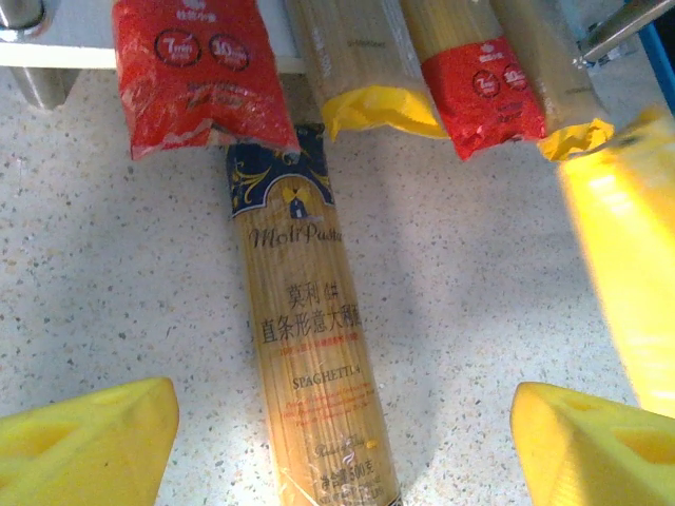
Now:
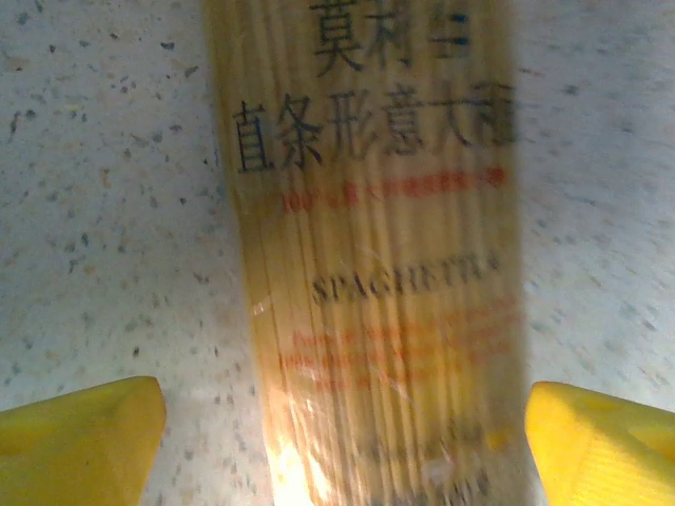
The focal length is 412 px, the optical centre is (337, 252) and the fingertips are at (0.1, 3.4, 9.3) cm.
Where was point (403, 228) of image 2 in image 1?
[322, 357]
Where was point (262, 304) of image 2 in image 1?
[271, 393]
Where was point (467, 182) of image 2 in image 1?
[343, 339]
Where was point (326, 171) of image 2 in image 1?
[295, 340]
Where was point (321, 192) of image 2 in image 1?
[293, 347]
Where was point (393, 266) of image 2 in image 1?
[321, 371]
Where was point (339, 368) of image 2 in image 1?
[304, 415]
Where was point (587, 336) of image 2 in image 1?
[413, 407]
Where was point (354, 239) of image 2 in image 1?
[306, 363]
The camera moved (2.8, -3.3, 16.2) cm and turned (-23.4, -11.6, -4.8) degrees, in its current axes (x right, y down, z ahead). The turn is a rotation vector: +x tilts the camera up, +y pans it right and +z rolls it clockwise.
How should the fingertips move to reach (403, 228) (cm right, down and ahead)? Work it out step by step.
Match in image 1: (322, 357)
Lens distortion: small
With the camera's turn undone = (322, 357) rotated by (23.4, 11.6, 4.8) degrees = (405, 188)
Disparity in y = 188 − 228 = -40 px
Pixels from centre = 188 − 252 = -64 px
Depth = (focal length × move down − pixels from centre × move ahead) ÷ disparity = (412 × (-3.3) − (-64) × 16.2) ÷ (-40) = (-1359.6 − (-1036.8)) ÷ (-40) = -322.8 ÷ (-40) = 8.1 cm
Right of the camera = (x − centre x) × depth ÷ focal length = (403 − 337) × 8.1 ÷ 412 = 1.3 cm
Down from the camera = (y − centre y) × depth ÷ focal length = (228 − 252) × 8.1 ÷ 412 = -0.5 cm
From the fingertips = (right, down, depth) − fingertips = (1.3, -0.5, 8.1) − (0.1, 3.4, 9.3) = (1.2, -3.9, -1.2) cm
Between the fingers? no
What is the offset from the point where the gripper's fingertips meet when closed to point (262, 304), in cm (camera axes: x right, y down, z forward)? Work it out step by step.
Match in image 1: (271, 393)
Lens distortion: small
With the camera's turn undone = (271, 393) rotated by (23.4, 11.6, 4.8) degrees = (353, 216)
Disparity in x = 353 − 262 = 91 px
Pixels from centre = 353 − 337 = 16 px
Depth = (focal length × move right − pixels from centre × move ahead) ÷ disparity = (412 × 2.8 − 16 × 16.2) ÷ 91 = (1153.6 − 259.2) ÷ 91 = 894.4 ÷ 91 = 9.8 cm
Right of the camera = (x − centre x) × depth ÷ focal length = (262 − 337) × 9.8 ÷ 412 = -1.8 cm
Down from the camera = (y − centre y) × depth ÷ focal length = (304 − 252) × 9.8 ÷ 412 = 1.2 cm
From the fingertips = (right, down, depth) − fingertips = (-1.8, 1.2, 9.8) − (0.1, 3.4, 9.3) = (-1.9, -2.2, 0.5) cm
Between the fingers? maybe
